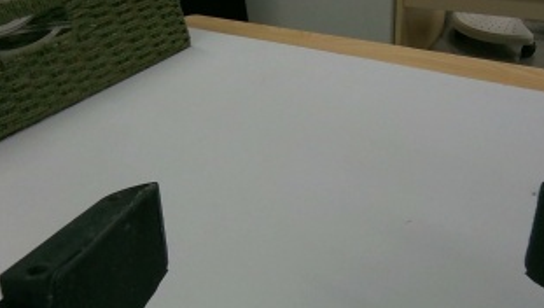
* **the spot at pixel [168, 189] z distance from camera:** 0.324 meters
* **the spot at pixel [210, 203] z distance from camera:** 0.302 meters
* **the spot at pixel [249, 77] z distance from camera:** 0.469 meters
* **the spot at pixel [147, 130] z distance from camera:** 0.404 meters
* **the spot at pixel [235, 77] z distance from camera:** 0.474 meters
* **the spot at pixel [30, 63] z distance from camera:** 0.433 meters
